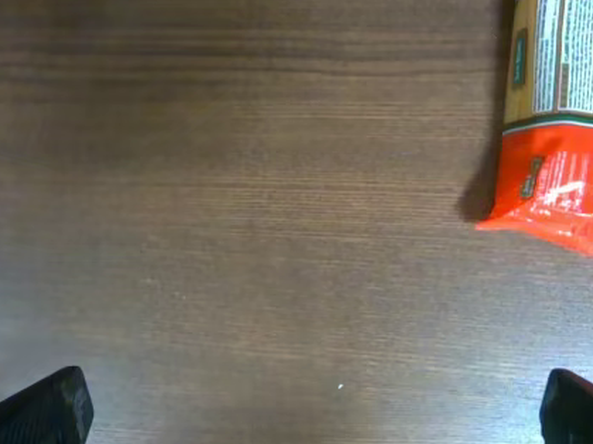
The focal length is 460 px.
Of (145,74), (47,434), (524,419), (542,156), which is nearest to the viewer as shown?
(47,434)

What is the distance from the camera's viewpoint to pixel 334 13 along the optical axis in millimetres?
292

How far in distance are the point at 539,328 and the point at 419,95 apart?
0.520 feet

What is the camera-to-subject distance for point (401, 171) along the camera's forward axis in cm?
28.2

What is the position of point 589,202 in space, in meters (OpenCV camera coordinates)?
(0.152, -0.010, 0.230)

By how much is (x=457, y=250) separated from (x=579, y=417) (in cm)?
20.2

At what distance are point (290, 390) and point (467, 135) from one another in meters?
0.194

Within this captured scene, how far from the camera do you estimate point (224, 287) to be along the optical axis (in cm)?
29.9

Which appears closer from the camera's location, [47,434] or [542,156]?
[47,434]

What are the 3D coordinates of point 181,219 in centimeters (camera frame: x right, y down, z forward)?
(-7.5, -0.1, 30.6)

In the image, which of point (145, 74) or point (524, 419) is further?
point (145, 74)

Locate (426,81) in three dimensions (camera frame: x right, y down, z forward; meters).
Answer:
(0.081, -0.087, 0.281)

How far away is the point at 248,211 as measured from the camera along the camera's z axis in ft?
0.978

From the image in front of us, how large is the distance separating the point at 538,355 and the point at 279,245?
0.557 feet

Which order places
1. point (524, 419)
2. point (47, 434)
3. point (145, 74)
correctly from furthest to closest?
point (145, 74) → point (524, 419) → point (47, 434)

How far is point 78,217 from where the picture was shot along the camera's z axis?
1.044ft

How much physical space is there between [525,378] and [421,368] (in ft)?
0.202

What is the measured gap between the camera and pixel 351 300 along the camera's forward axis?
0.285 meters

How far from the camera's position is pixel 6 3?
334 millimetres

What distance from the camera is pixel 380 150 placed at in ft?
0.933

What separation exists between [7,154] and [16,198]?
0.104ft

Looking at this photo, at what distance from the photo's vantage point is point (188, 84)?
0.308 m

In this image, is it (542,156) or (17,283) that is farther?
(17,283)
